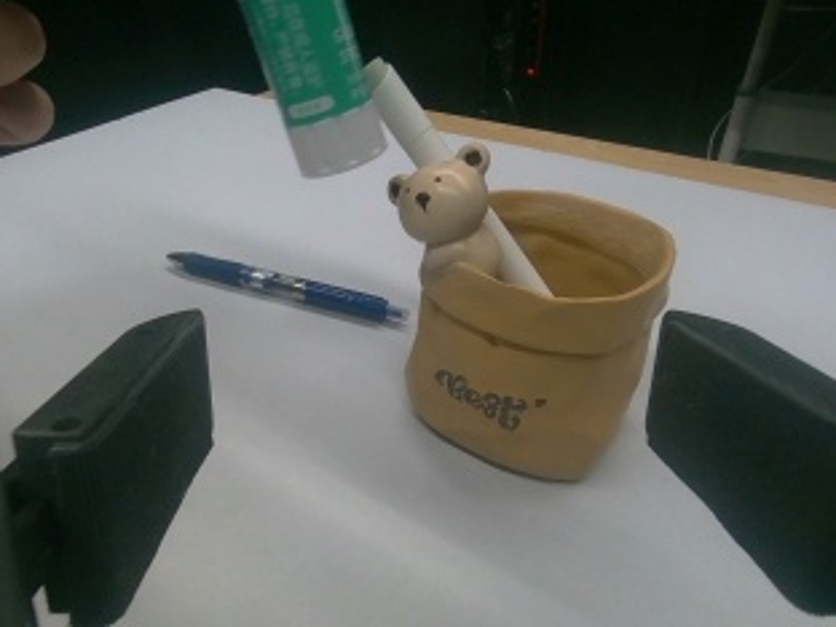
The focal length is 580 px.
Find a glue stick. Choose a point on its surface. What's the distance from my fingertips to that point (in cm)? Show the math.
Where the fingertips would meet: at (414, 339), depth: about 11.2 cm
Glue stick: at (298, 17), depth: about 13.6 cm
Ahead = object depth - fingertip depth = 13.6 - 11.2 = 2.4 cm
Right of the fingertips: about -2.5 cm
Down from the fingertips: about -7.4 cm
Distance = sqrt(ahead^2 + right^2 + down^2) = sqrt(2.4^2 + (-2.5)^2 + (-7.4)^2) = 8.2 cm
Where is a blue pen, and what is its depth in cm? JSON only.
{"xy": [336, 298], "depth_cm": 28.8}
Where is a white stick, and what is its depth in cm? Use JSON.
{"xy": [397, 105], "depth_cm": 18.9}
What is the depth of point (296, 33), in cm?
13.8
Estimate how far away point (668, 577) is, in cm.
17.1
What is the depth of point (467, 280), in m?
0.173
